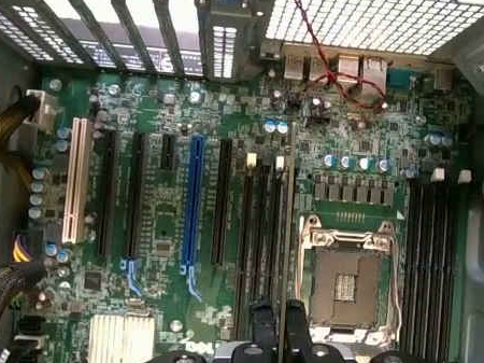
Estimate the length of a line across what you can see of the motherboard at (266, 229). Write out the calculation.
Actual span ≈ 31.5 cm
Edge pixels: (23, 232), (464, 228)
Apparent span = sqrt((464 - 23)^2 + (232 - 228)^2) = 441 px
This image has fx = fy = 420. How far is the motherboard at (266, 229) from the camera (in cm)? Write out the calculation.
Distance = focal length * actual span / apparent span = 420 * 31.5 / 441 = 30.0 cm
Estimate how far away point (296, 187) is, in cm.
31.1
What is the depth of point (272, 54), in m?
0.287
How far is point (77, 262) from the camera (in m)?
0.300
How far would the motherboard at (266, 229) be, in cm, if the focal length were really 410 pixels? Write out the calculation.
Distance = focal length * actual span / apparent span = 410 * 31.5 / 441 = 29.3 cm
